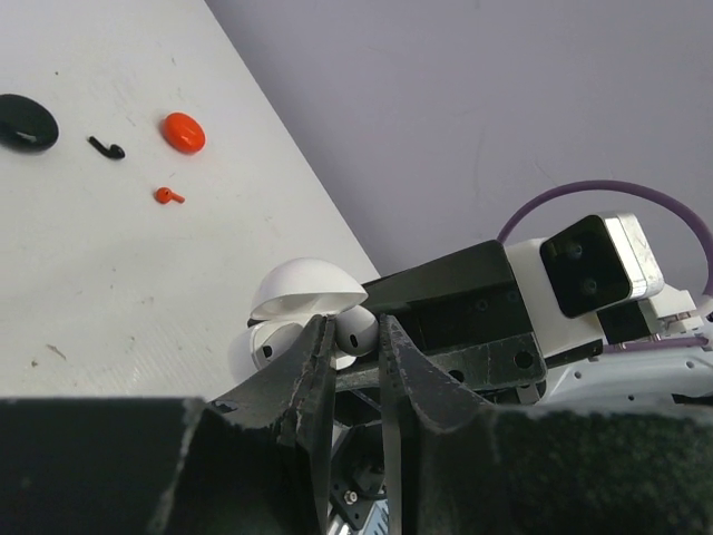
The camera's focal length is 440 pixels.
> How far is the black earbud @ (115,153) displaced sideways from the gripper fingers (cm)?
23.8 centimeters to the left
> How far forward must the end effector still travel before its fingertips draw even with the black earbud @ (115,153) (cm)?
27.2 centimeters
